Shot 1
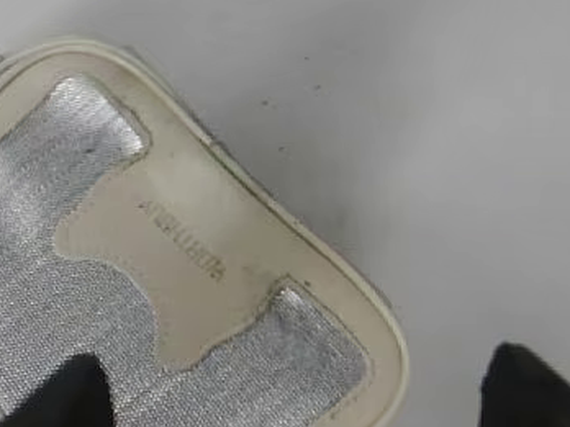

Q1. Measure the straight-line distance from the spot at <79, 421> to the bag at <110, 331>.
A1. 6.0 inches.

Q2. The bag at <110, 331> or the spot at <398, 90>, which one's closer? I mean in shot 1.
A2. The bag at <110, 331>.

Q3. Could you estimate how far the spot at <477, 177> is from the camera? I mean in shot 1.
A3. 15.9 inches.

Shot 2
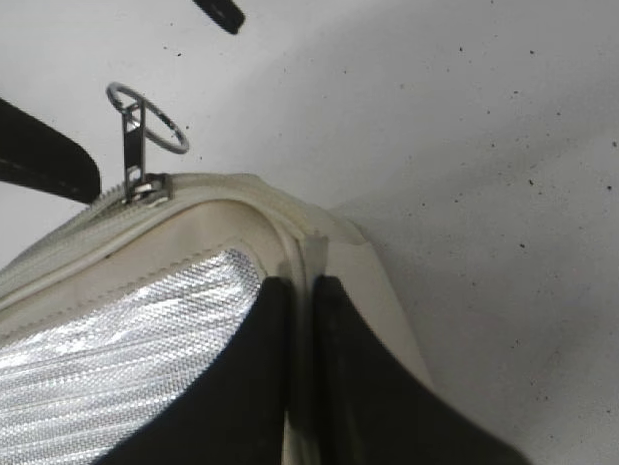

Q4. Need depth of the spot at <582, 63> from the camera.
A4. 7.5 inches.

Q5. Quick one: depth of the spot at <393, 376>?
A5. 3.1 inches.

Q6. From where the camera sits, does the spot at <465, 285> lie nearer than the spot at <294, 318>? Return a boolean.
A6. False

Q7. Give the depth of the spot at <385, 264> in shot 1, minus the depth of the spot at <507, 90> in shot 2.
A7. 7.4 inches.

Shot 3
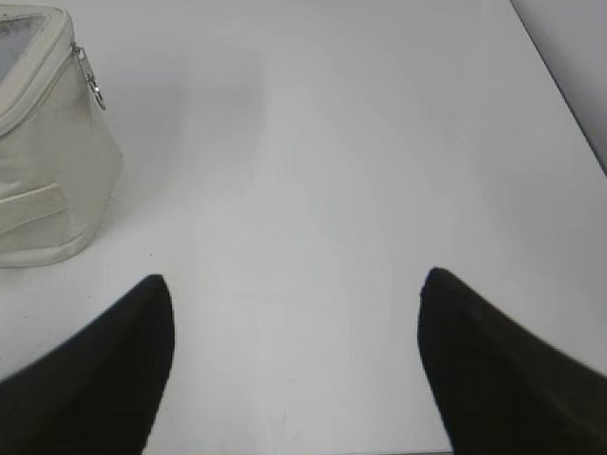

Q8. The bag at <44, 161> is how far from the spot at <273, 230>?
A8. 6.4 inches.

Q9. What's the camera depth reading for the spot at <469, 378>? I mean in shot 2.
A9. 8.0 inches.

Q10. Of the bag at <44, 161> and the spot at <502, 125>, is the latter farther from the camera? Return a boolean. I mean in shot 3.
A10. True

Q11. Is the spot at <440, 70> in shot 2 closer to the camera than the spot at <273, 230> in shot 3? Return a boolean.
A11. True

